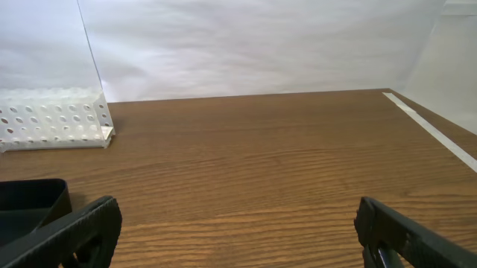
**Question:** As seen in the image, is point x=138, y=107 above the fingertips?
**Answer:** Yes.

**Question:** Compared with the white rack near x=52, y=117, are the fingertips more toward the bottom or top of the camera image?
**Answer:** Bottom.

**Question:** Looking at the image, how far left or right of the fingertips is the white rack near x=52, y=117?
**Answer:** Left by 330 millimetres.

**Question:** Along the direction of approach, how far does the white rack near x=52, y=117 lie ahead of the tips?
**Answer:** About 266 millimetres.

